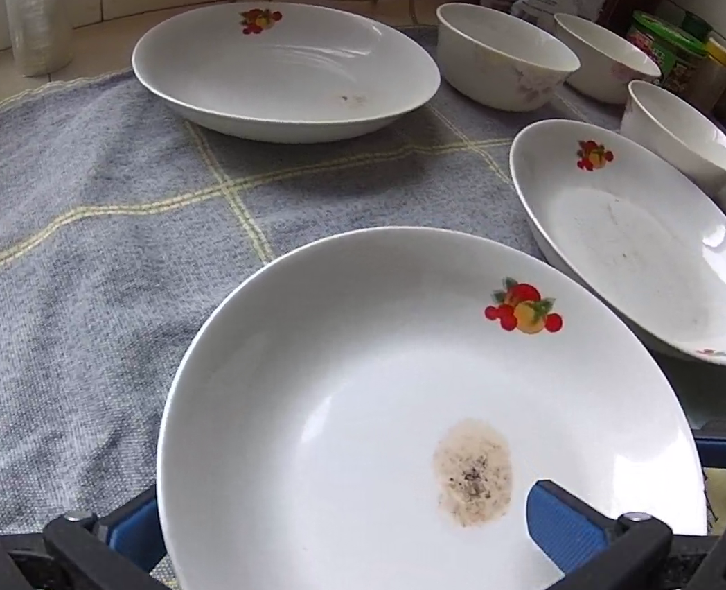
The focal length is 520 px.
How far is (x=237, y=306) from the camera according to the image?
157mm

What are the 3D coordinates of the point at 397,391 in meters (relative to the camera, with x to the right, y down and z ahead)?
(0.012, 0.034, 0.181)

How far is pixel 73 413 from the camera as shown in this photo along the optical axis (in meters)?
0.15

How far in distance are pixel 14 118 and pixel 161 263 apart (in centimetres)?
16.6

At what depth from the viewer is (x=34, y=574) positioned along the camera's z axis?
0.245 feet

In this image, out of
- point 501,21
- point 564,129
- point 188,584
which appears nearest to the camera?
point 188,584

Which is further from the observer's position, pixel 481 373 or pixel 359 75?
pixel 359 75

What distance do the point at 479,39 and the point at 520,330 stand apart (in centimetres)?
28.0

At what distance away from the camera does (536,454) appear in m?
0.18

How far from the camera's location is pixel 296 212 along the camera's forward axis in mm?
236

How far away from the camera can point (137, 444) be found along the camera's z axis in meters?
0.15

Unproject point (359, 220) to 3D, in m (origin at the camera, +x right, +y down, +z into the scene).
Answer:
(-0.002, -0.035, 0.241)

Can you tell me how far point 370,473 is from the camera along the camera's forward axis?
0.16 m

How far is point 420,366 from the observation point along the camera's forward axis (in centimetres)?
18.9

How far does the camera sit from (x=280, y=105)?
29.0 centimetres

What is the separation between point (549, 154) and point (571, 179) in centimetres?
2.4

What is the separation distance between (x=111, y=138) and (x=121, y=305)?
0.12m

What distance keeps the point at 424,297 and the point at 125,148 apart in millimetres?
174

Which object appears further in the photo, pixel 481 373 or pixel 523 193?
pixel 523 193

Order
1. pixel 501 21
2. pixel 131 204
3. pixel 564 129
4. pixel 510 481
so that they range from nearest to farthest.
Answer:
pixel 510 481, pixel 131 204, pixel 564 129, pixel 501 21

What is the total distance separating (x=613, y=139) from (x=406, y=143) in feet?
0.47

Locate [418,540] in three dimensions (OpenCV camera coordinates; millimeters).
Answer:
(18, 76, 148)

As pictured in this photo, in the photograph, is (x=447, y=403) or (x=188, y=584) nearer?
(x=188, y=584)
